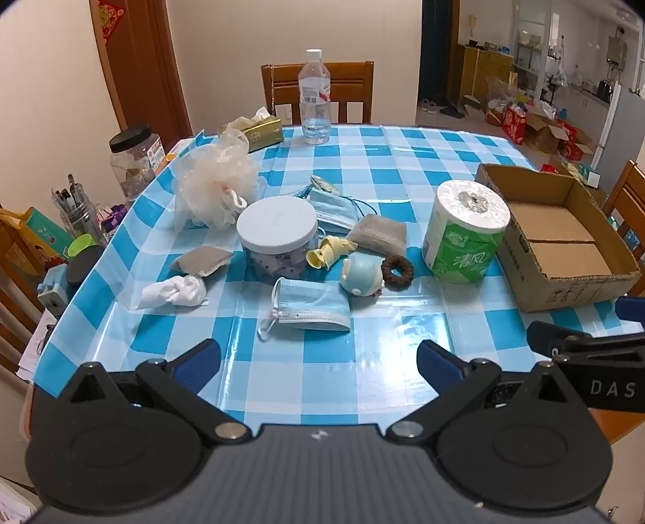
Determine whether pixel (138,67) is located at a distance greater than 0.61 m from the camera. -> Yep
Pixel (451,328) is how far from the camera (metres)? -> I'd estimate 0.325 m.
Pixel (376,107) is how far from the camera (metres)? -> Depth: 2.030 m.
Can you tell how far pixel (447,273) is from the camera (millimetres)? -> Roughly 362 mm.
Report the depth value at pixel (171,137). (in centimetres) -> I'd estimate 197.9 cm.
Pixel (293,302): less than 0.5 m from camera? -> Yep
